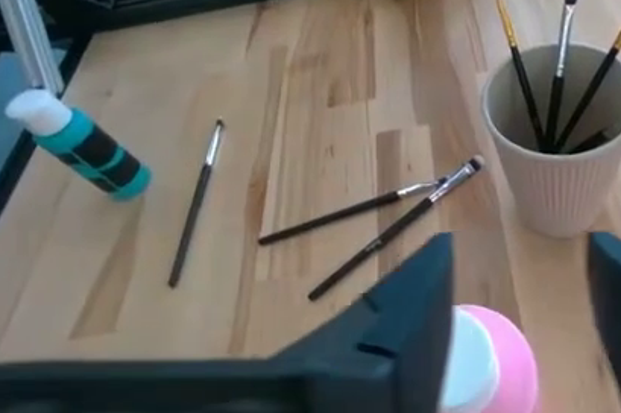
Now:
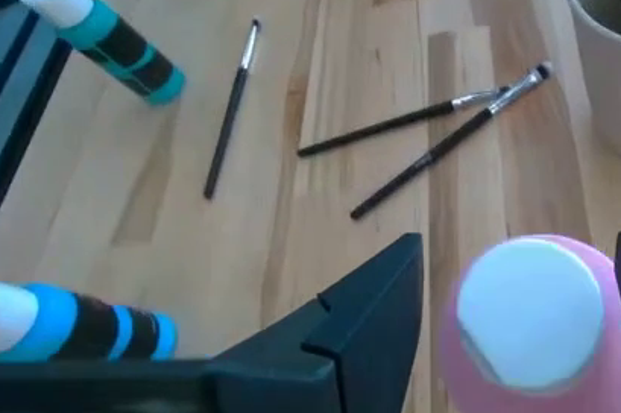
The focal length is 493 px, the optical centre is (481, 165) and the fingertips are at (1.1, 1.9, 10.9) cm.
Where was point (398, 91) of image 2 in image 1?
[350, 183]
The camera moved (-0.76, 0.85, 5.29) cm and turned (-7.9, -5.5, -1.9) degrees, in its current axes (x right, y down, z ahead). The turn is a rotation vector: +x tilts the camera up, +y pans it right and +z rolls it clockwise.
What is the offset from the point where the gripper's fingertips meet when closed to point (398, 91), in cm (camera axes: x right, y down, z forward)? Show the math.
In image 1: (350, 183)
Lens distortion: small
With the camera's turn undone = (350, 183) rotated by (7.9, 5.5, 1.9) degrees = (400, 112)
Shift in y = 112 - 91 = 21 px
Pixels from centre = 112 - 165 = -53 px
Depth = (focal length × move down - pixels from centre × move ahead) / shift = (493 × 0.85 - (-53) × 5.29) / 21 = (419.05 - (-280.37)) / 21 = 699.42 / 21 = 33.3 cm
Right of the camera = (x - centre x) × depth / focal length = (398 - 481) × 33.3 / 493 = -5.6 cm
Down from the camera = (y - centre y) × depth / focal length = (91 - 165) × 33.3 / 493 = -5.0 cm
From the fingertips = (right, down, depth) - fingertips = (-5.6, -5.0, 33.3) - (1.1, 1.9, 10.9) = (-6.7, -6.9, 22.4) cm
Would the fingertips close on that exact spot? no
